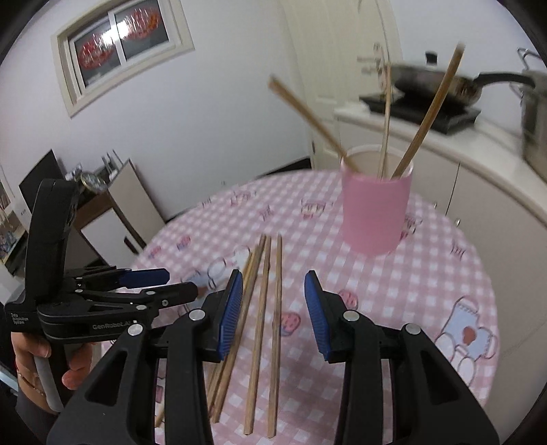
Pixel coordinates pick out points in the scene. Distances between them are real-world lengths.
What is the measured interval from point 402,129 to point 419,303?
1.197ft

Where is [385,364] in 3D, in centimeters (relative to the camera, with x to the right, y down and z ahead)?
(9.5, 11.7, 12.9)

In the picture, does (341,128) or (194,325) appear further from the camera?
(341,128)

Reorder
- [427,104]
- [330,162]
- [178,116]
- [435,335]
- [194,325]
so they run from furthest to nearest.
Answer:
[330,162], [178,116], [427,104], [435,335], [194,325]

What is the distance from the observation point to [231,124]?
142.1 cm

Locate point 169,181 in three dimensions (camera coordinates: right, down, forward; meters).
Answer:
(-0.780, -0.323, 1.454)

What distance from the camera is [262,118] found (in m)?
1.480

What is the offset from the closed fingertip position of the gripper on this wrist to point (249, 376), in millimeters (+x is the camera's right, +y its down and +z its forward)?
(-23, 109, 35)

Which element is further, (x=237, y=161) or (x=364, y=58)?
(x=237, y=161)

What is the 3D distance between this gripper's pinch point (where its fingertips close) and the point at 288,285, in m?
0.114

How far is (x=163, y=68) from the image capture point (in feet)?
3.287

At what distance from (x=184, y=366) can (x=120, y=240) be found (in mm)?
1139

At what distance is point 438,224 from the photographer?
237 mm

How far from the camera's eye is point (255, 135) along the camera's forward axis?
1538mm

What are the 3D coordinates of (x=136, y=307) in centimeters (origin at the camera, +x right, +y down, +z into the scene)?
(-8.6, 5.3, 10.6)

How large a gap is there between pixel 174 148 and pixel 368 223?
1.499 meters

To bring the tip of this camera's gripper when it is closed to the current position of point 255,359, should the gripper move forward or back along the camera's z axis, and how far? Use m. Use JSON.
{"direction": "forward", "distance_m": 0.047}

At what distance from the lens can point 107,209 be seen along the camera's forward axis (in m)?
0.790

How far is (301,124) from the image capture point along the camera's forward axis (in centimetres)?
162.2

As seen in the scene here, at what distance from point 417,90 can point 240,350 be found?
0.630m

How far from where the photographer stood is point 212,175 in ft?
5.182

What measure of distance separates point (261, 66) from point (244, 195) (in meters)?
1.367

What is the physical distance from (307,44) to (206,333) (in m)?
1.559

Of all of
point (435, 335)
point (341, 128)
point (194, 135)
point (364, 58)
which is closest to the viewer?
point (435, 335)

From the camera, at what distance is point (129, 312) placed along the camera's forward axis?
9.8 centimetres

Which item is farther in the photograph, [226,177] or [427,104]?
[226,177]

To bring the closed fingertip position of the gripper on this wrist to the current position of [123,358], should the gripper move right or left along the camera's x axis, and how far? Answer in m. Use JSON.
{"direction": "left", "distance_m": 0.052}
